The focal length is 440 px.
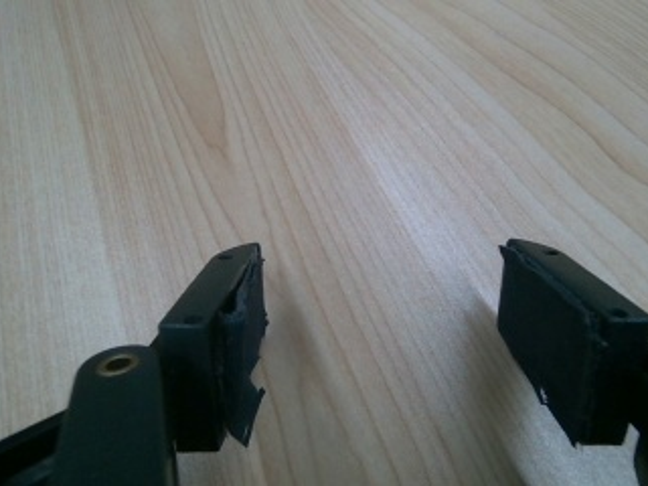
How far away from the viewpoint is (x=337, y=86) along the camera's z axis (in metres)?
0.15

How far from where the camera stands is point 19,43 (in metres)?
0.17

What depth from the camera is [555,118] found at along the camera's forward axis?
0.457 ft

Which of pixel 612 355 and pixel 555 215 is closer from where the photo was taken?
pixel 612 355

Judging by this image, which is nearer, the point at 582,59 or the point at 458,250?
the point at 458,250

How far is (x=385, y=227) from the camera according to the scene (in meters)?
0.12

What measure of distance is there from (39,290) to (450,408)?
0.11 metres

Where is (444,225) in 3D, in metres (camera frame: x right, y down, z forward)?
(0.033, -0.005, 0.120)

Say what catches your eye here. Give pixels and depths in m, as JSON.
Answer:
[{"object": "table", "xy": [424, 122], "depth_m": 0.141}]

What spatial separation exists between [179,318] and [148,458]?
0.069ft

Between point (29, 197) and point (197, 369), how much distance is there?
10.2cm

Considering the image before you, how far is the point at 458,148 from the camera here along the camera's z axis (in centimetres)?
13.4

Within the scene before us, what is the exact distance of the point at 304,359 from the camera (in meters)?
0.10

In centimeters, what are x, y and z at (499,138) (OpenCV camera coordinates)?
(5.5, -3.3, 13.6)

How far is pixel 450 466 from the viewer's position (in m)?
0.09

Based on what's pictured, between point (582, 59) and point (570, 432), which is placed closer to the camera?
point (570, 432)

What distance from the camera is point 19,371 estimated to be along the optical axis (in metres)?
0.11

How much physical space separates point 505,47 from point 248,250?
13.1 centimetres
